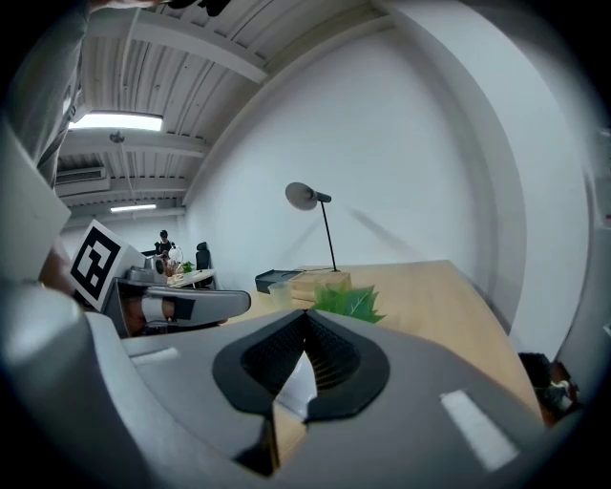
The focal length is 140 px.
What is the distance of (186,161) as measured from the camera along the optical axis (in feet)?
7.182

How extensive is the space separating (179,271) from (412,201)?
1877 millimetres

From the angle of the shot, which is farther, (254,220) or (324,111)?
(254,220)

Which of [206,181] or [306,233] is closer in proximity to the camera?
[306,233]

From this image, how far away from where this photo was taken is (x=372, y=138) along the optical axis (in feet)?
2.379

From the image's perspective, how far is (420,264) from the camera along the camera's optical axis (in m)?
0.641

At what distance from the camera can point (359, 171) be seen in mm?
811

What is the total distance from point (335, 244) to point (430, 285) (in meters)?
0.622

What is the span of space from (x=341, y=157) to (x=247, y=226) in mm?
1149

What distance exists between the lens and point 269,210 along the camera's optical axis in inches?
50.12

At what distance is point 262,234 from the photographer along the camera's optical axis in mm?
1380

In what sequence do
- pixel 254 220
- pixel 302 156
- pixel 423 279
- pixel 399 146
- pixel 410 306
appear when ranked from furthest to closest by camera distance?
1. pixel 254 220
2. pixel 302 156
3. pixel 399 146
4. pixel 423 279
5. pixel 410 306

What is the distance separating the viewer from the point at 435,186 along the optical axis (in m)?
0.588

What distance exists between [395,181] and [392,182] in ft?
0.056

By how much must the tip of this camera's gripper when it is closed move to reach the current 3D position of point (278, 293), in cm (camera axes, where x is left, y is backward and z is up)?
(8.5, -36.0, -13.0)

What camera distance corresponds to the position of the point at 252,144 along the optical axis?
1296 millimetres

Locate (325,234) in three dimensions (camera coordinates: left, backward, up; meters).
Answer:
(-0.137, -1.003, 0.037)

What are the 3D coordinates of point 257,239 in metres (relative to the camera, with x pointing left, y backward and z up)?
(0.492, -1.431, 0.005)

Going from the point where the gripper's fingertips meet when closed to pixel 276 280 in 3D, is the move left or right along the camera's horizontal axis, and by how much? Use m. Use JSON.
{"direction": "left", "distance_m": 0.122}

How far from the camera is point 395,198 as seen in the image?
72.3cm

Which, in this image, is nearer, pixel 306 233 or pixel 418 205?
pixel 418 205

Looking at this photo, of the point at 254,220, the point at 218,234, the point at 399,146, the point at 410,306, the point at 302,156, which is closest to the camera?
the point at 410,306

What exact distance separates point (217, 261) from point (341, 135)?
2384 mm

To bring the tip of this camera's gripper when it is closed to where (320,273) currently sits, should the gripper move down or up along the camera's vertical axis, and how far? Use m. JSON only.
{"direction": "down", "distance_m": 0.088}

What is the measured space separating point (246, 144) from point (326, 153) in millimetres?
1002

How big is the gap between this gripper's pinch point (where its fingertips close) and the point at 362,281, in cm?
59.3

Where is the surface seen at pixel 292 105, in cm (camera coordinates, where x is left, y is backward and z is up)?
(11.0, -96.9, 114.8)
